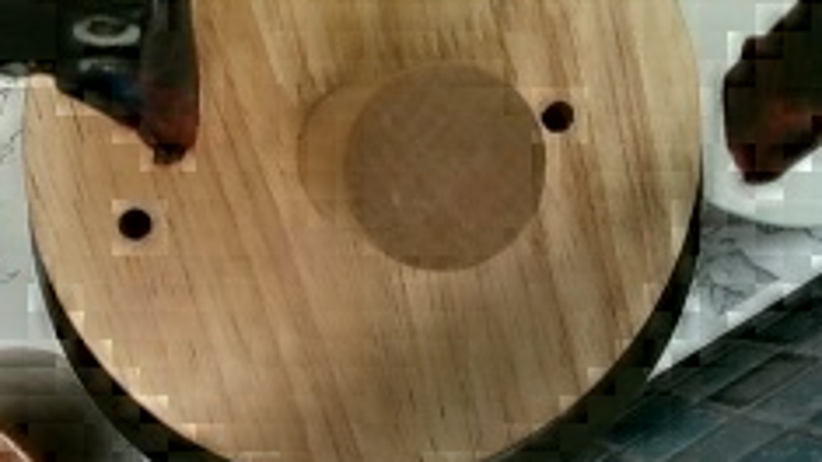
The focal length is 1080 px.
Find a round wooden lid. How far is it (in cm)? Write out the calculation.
Pixel: (358, 288)
Endpoints: (33, 217), (690, 217)
Size in pixels = 690 - 33 = 657 px
Physical size ≈ 14.2 cm
Distance from the camera = focal length · physical size / size in pixels = 1080 · 14.2 / 657 = 23.3 cm
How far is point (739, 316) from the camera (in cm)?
39.8
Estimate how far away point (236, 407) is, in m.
0.236
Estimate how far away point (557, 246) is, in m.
0.234
